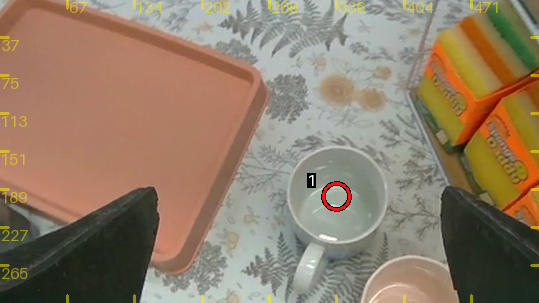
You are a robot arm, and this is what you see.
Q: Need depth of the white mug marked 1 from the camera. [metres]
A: 0.517
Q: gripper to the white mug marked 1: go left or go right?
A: right
